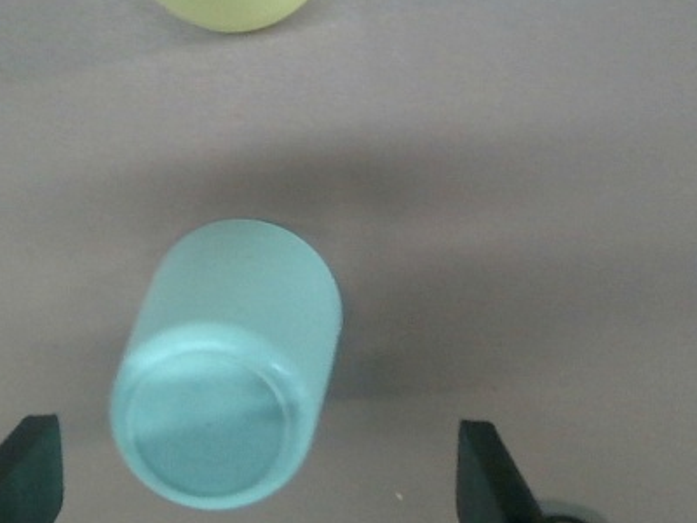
Along the line the hand is pointing, how far ahead of the fingertips does the light blue cup lie? Answer: about 1.7 cm
how far is the light blue cup off the gripper centerline, left or right? Answer: left by 1.3 cm
